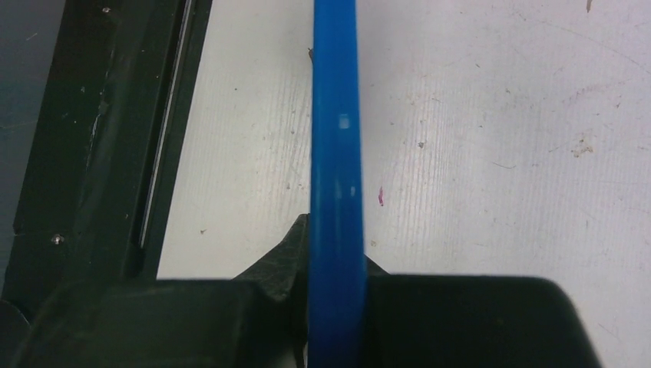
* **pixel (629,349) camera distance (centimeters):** 24.7
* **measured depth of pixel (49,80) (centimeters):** 35.2
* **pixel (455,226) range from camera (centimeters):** 27.6
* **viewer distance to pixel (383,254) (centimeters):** 28.2
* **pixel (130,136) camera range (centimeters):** 33.1
